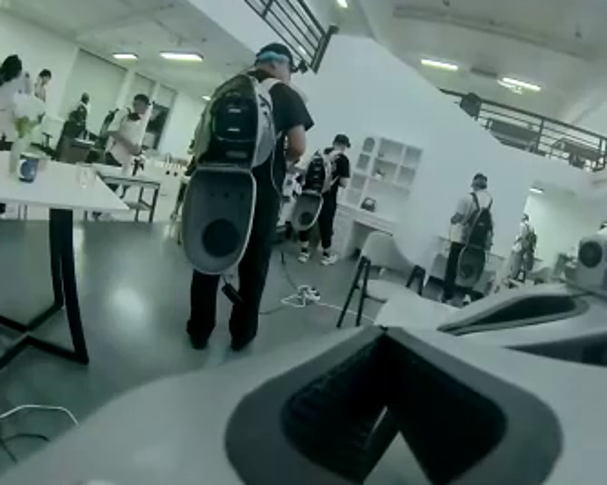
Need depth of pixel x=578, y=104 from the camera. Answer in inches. 162.2 inches.
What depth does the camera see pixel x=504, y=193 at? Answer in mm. 3098 millimetres.
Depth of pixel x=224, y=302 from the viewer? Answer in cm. 204.1 centimetres.
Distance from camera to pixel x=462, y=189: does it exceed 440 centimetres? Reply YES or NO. NO.
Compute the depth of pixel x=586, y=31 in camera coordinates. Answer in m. 2.470 metres.
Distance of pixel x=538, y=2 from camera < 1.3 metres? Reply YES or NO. NO.
